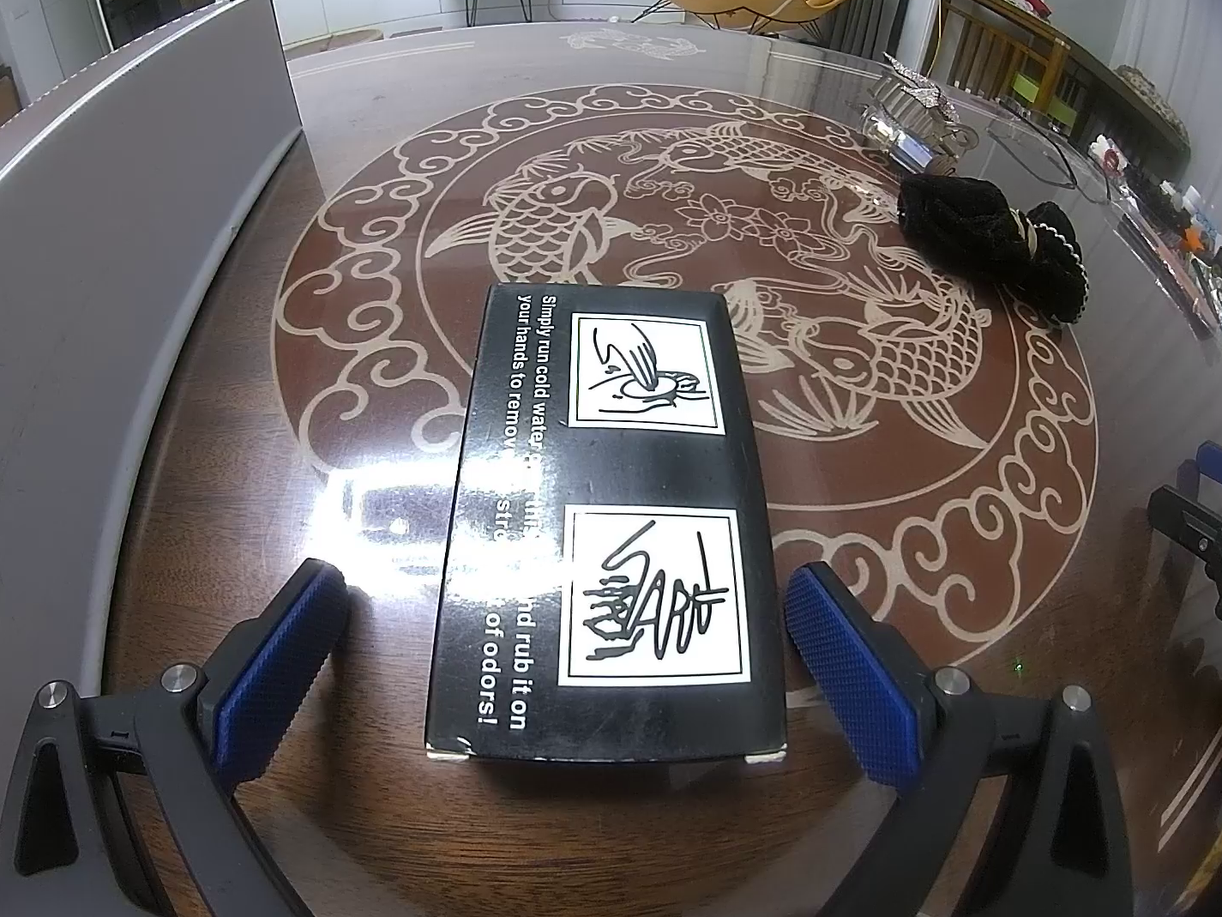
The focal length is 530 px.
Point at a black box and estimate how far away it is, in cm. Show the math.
Pixel: (604, 533)
Edge pixels: (452, 518), (768, 530)
Apparent span = √((768 − 452)² + (530 − 518)²) = 316 px
Actual span ≈ 5.8 cm
Distance from the camera = focal length × actual span ÷ apparent span = 530 × 5.8 ÷ 316 = 9.7 cm
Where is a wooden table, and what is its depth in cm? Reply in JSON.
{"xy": [171, 422], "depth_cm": 14.6}
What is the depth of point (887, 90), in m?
0.226
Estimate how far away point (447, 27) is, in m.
2.108
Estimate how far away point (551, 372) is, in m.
0.114
